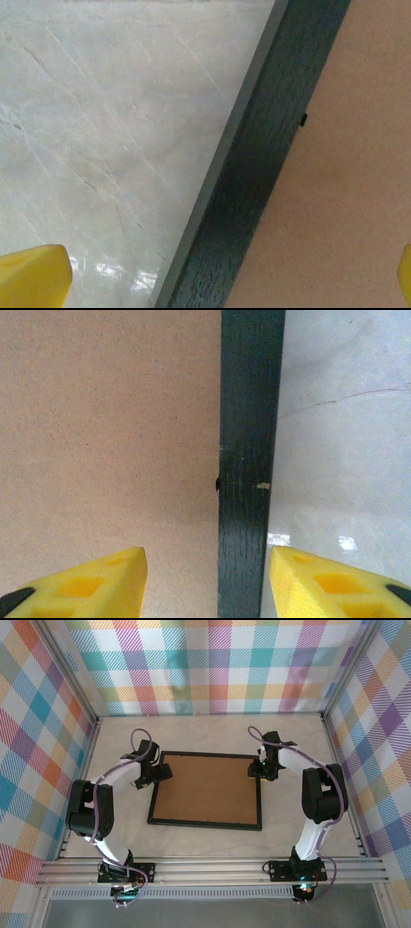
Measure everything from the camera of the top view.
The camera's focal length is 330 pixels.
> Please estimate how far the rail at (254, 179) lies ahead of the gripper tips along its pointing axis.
3.1 cm
